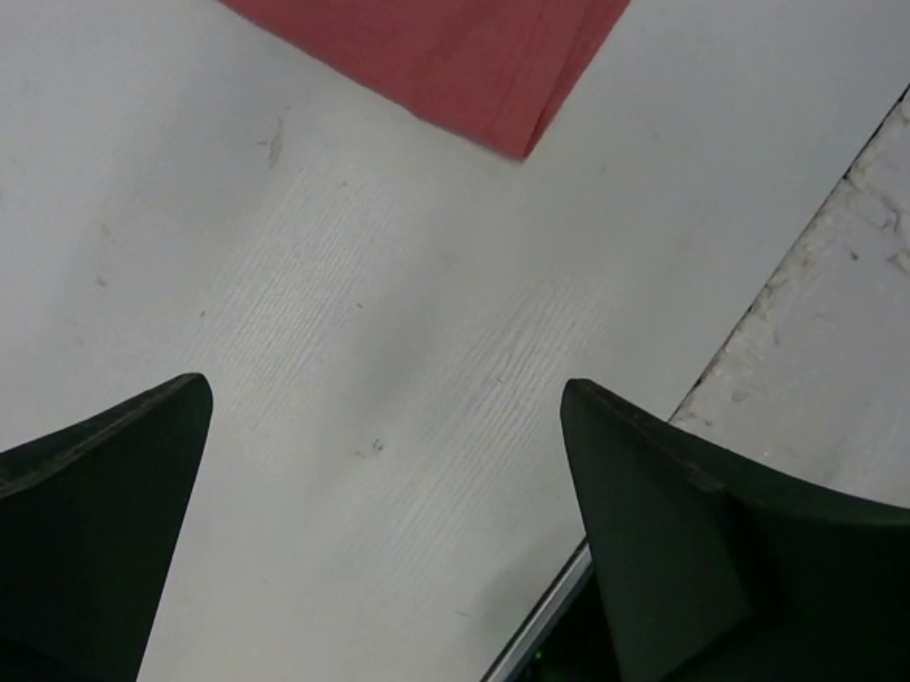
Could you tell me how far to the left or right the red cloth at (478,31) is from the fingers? 4.5 centimetres to the right.
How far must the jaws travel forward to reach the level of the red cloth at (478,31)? About 26.6 centimetres.
